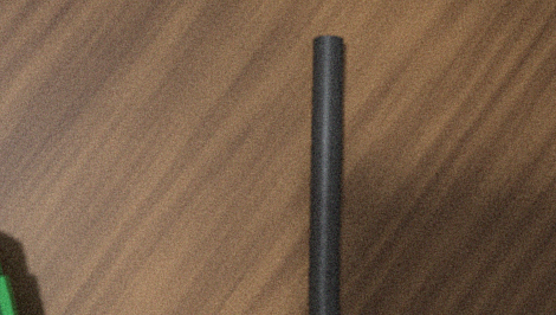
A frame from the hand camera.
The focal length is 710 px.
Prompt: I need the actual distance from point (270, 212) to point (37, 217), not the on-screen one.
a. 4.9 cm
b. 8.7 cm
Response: a

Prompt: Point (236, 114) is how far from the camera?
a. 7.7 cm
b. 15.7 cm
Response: b

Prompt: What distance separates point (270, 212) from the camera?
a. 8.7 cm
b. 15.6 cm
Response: b

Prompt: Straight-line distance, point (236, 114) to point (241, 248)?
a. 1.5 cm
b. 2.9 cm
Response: b

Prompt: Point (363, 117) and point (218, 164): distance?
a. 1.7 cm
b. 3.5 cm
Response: b

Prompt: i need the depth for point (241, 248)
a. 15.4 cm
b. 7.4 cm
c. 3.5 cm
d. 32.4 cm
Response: a

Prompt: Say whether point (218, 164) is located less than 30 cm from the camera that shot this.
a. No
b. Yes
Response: b

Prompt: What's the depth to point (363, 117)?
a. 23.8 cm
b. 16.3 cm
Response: b

